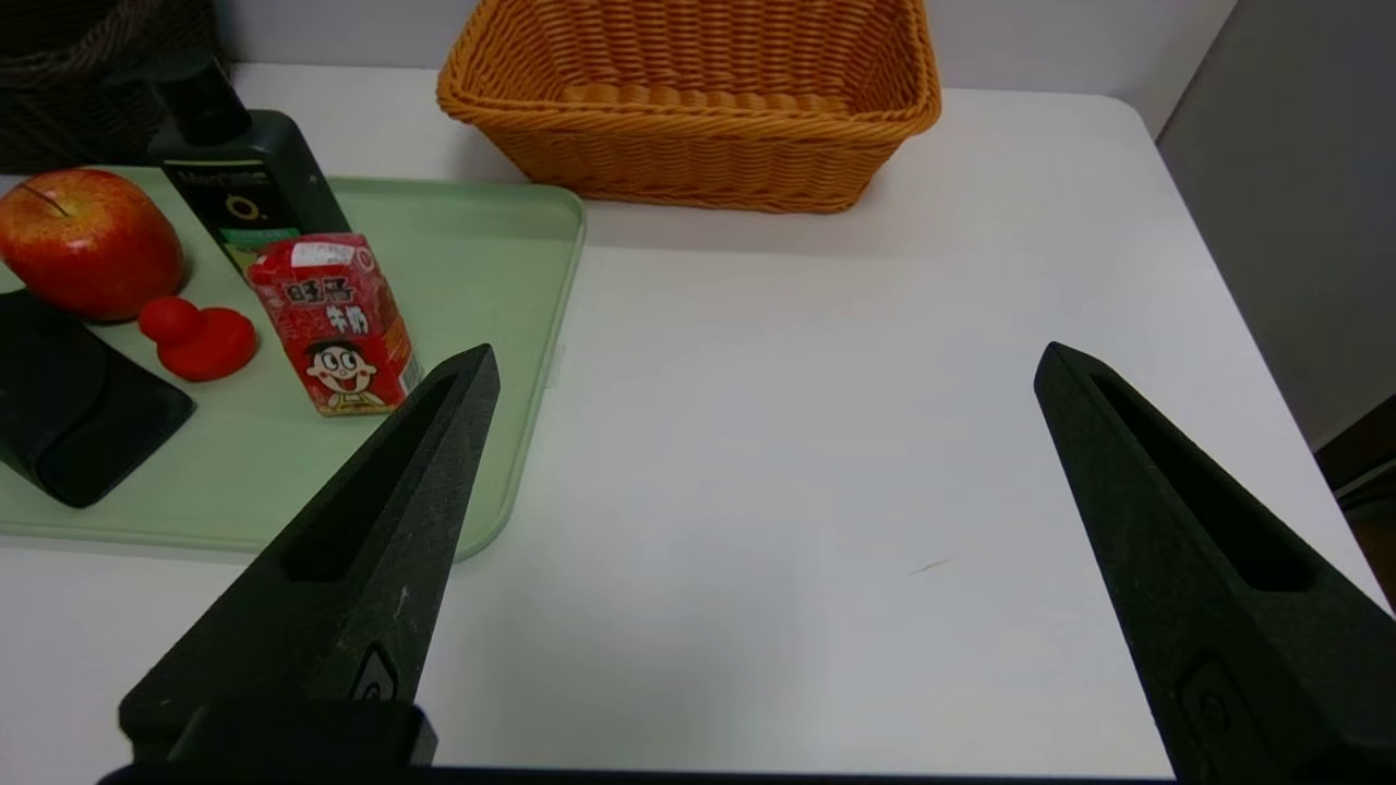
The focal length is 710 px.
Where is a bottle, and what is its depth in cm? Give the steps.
Location: (230, 151)
Endpoints: (186, 201), (293, 122)
Size in pixels = √((293 − 186)² + (201 − 122)²) = 133 px
Real size ≈ 7.1 cm
Distance = focal length × real size / size in pixels = 710 × 7.1 / 133 = 37.9 cm
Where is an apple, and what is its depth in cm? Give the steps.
Location: (89, 241)
Endpoints: (92, 169), (92, 319)
Size in pixels = 319 − 169 = 150 px
Real size ≈ 8.3 cm
Distance = focal length × real size / size in pixels = 710 × 8.3 / 150 = 39.3 cm
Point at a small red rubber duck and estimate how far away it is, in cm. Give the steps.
Location: (205, 339)
Endpoints: (186, 380), (202, 308)
Size in pixels = √((202 − 186)² + (380 − 308)²) = 74 px
Real size ≈ 3.9 cm
Distance = focal length × real size / size in pixels = 710 × 3.9 / 74 = 37.4 cm
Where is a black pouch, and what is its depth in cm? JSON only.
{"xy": [89, 410], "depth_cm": 33.7}
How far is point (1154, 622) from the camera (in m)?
0.085
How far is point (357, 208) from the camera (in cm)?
47.4
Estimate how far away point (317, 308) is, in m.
0.323
